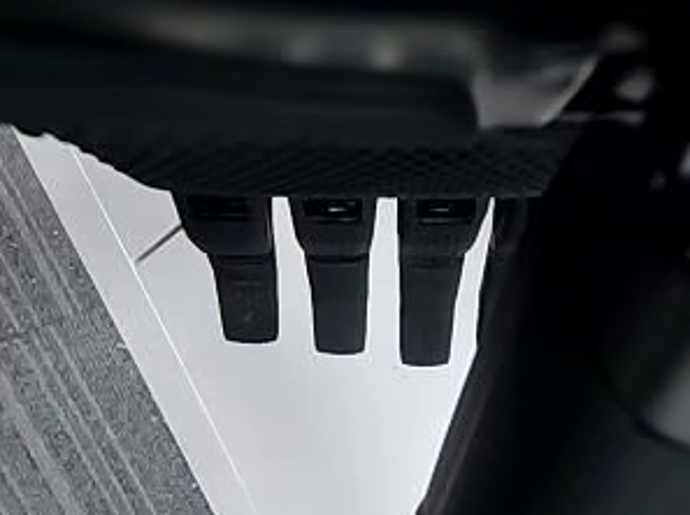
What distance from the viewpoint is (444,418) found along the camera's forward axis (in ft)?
1.116

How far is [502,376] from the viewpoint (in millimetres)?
46

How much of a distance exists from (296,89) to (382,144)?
0.010 meters

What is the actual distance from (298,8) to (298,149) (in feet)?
0.064

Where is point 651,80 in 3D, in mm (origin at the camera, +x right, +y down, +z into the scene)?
(22, -12, 51)

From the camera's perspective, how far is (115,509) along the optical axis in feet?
1.904

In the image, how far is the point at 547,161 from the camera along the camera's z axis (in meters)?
0.065

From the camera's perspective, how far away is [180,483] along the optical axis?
61.6cm

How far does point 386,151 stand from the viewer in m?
0.069

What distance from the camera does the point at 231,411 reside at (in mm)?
523

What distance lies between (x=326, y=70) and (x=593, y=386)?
0.029 meters

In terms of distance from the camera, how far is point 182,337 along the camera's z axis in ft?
1.762

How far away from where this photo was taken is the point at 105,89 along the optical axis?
56mm

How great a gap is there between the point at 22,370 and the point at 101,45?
0.589 meters

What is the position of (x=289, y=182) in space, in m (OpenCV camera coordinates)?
(-0.006, -0.008, 0.080)

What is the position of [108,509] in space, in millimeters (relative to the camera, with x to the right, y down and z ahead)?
(-203, 214, 577)
